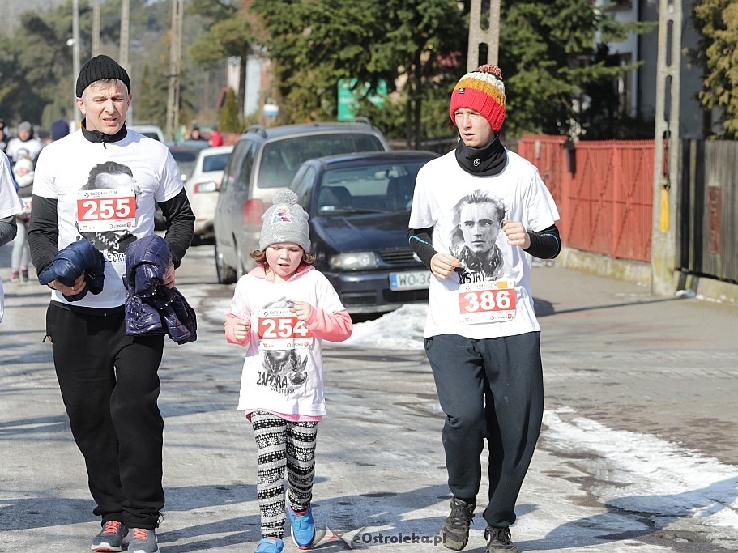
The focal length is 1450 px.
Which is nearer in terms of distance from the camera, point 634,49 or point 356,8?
point 356,8

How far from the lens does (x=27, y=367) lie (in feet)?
37.9

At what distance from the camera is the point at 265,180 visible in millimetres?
16989

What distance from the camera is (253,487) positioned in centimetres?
717

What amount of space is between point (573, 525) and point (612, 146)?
48.6 feet

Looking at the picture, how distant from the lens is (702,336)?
534 inches

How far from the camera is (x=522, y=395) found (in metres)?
5.63

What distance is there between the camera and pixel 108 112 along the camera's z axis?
5.62 metres

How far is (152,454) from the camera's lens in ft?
18.6

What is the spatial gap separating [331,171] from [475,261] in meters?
9.41

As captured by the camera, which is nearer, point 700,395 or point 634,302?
point 700,395

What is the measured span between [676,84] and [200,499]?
38.1ft

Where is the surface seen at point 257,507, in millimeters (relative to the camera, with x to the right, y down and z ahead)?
(-519, 1071, 6709)

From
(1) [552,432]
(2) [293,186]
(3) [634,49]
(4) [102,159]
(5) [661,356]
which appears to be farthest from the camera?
(3) [634,49]

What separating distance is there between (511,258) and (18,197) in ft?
7.04

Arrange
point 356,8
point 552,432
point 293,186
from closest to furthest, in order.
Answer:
point 552,432 → point 293,186 → point 356,8

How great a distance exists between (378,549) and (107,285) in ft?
5.06

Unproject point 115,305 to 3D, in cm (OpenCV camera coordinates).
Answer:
(-99, 11, 562)

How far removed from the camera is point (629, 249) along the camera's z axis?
1989cm

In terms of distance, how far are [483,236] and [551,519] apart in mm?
1613

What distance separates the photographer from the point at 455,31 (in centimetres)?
2492

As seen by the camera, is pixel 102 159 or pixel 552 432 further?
pixel 552 432

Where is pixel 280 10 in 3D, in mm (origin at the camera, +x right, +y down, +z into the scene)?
(-1532, -4624, 25084)
